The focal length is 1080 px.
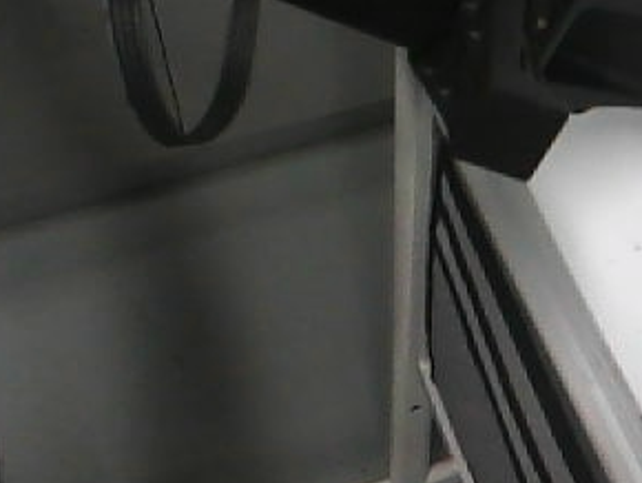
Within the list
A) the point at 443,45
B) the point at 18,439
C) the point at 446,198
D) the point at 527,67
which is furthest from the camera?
the point at 18,439

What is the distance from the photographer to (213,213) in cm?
146.7

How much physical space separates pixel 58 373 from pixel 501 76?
3.914 feet

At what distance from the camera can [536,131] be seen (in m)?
0.224

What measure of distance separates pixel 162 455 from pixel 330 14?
1.068 meters

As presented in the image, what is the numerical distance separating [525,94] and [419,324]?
0.560m

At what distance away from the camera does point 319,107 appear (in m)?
1.418

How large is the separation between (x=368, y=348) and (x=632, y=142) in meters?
1.023

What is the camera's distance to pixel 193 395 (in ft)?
4.331

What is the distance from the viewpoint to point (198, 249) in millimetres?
1436

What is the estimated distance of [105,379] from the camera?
1.337m

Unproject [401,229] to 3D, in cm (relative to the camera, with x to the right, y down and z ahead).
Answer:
(5.2, -0.8, 69.1)

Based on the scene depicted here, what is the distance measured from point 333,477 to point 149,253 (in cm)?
39.1

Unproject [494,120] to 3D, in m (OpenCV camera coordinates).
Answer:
(0.036, -0.025, 0.223)

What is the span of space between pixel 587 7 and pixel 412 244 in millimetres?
429

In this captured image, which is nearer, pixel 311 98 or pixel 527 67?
pixel 527 67

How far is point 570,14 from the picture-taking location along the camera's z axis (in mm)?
264

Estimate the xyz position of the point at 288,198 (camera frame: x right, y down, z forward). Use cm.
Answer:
(-4.3, -5.9, 147.9)

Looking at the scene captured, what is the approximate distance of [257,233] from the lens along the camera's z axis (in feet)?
4.752

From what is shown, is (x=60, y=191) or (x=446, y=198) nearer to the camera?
(x=446, y=198)

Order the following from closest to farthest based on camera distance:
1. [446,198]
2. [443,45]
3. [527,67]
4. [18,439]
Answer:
[527,67]
[443,45]
[446,198]
[18,439]

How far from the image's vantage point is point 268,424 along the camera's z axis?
1295mm
